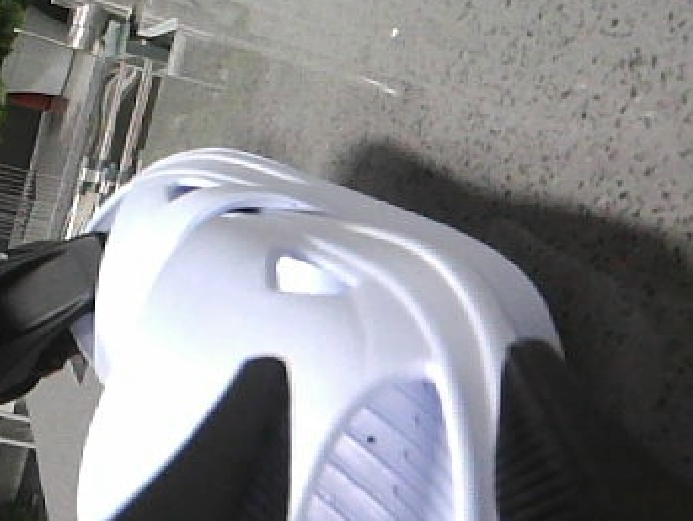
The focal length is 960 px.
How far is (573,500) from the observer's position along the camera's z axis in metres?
0.082

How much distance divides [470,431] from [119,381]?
0.117 meters

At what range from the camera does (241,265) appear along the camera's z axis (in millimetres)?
245

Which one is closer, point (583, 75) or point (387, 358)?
point (387, 358)

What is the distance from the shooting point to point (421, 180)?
1.127 ft

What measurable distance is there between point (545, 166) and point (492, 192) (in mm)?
28

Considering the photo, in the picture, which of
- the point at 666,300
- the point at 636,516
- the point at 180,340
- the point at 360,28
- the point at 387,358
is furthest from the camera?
the point at 360,28

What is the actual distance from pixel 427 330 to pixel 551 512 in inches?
4.15

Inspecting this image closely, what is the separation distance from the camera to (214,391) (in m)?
0.228

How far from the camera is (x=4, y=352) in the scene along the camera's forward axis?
371 millimetres

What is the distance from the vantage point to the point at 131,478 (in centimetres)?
24.3

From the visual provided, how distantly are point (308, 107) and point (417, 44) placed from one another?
11.3 cm

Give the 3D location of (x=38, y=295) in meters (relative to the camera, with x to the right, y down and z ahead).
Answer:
(-0.115, 0.012, 0.373)

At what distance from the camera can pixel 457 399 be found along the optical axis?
0.595 ft

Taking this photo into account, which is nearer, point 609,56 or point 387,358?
point 387,358

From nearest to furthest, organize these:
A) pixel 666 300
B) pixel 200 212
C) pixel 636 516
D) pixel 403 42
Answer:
1. pixel 636 516
2. pixel 666 300
3. pixel 200 212
4. pixel 403 42

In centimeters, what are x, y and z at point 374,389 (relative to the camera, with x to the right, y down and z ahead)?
(0.6, 2.6, 19.7)

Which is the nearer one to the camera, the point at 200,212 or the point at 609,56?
the point at 609,56

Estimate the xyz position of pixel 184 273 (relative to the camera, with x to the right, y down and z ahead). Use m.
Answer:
(-0.042, 0.003, 0.259)

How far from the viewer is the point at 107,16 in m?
1.123

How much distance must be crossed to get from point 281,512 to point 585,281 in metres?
0.160

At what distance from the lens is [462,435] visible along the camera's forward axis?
178 millimetres

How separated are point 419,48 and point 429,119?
0.123 ft
